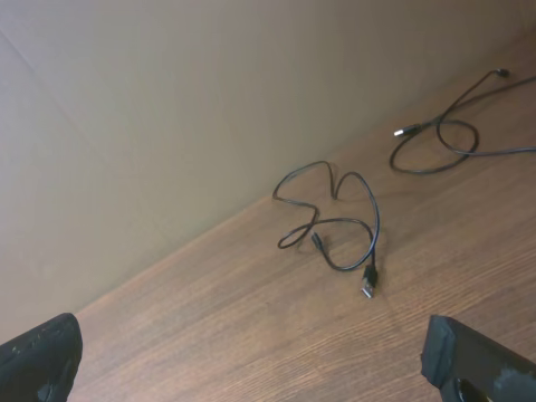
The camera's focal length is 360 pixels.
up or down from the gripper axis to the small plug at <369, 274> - down
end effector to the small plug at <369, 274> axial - 21.1cm
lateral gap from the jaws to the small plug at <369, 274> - right by 10.4cm
